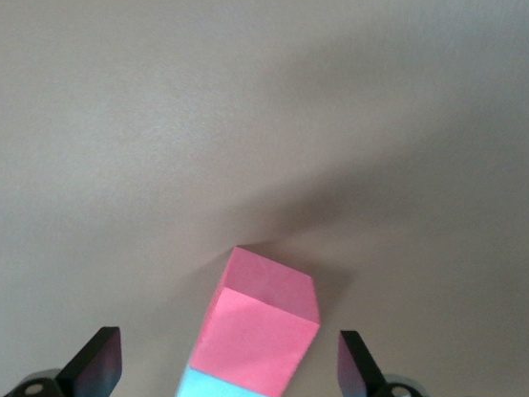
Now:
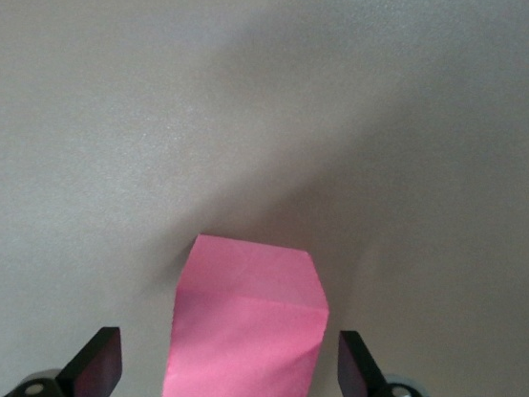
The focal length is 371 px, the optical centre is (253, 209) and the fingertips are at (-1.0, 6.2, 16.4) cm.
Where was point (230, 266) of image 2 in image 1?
[256, 277]
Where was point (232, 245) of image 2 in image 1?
[259, 260]
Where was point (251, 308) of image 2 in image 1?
[267, 312]
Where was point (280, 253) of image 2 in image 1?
[291, 273]
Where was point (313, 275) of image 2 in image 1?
[312, 296]
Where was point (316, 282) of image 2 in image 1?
[314, 302]
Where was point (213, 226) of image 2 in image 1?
[248, 238]
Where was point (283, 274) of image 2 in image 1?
[292, 290]
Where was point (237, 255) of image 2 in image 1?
[261, 270]
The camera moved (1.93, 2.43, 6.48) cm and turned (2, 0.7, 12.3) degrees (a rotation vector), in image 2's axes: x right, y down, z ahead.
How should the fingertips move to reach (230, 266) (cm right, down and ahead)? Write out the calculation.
In image 1: (256, 277)
Lens distortion: small
Corrected for the turn = (256, 277) rotated by (-2, -0.7, -12.3) degrees = (267, 289)
Shift in x = 267 - 230 = 37 px
Pixels from centre = 267 - 253 = 14 px
Depth = (focal length · move right - pixels from centre · move ahead) / shift = (371 · 1.93 - 14 · 6.48) / 37 = (716.03 - 90.72) / 37 = 625.31 / 37 = 16.9 cm
Right of the camera = (x - centre x) · depth / focal length = (230 - 253) · 16.9 / 371 = -1.0 cm
Down from the camera = (y - centre y) · depth / focal length = (266 - 209) · 16.9 / 371 = 2.6 cm
From the fingertips = (right, down, depth) - fingertips = (-1.0, 2.6, 16.9) - (-1.0, 6.2, 16.4) = (0.0, -3.6, 0.5) cm
Would the fingertips close on that exact spot? no
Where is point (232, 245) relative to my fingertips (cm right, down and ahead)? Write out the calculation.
In image 1: (259, 260)
Lens distortion: small
Corrected for the turn = (259, 260) rotated by (-2, -0.7, -12.3) degrees = (267, 271)
Shift in x = 267 - 232 = 35 px
Pixels from centre = 267 - 253 = 14 px
Depth = (focal length · move right - pixels from centre · move ahead) / shift = (371 · 1.93 - 14 · 6.48) / 35 = (716.03 - 90.72) / 35 = 625.31 / 35 = 17.9 cm
Right of the camera = (x - centre x) · depth / focal length = (232 - 253) · 17.9 / 371 = -1.0 cm
Down from the camera = (y - centre y) · depth / focal length = (245 - 209) · 17.9 / 371 = 1.7 cm
From the fingertips = (right, down, depth) - fingertips = (-1.0, 1.7, 17.9) - (-1.0, 6.2, 16.4) = (0.0, -4.5, 1.5) cm
Would the fingertips close on that exact spot? no
